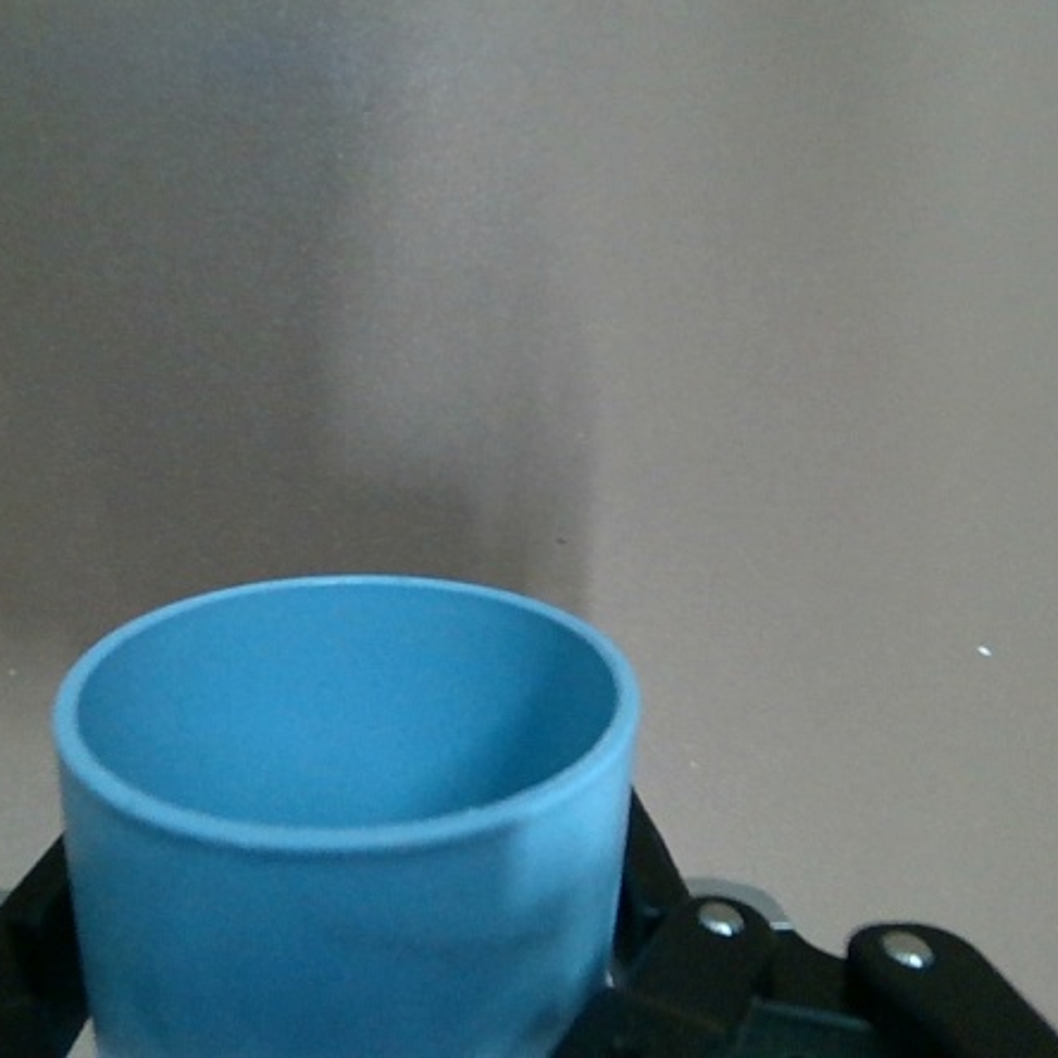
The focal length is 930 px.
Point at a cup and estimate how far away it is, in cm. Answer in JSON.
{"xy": [344, 789], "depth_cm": 15.6}
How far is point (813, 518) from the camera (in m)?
0.20
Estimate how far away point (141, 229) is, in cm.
17.3
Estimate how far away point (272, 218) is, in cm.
17.7
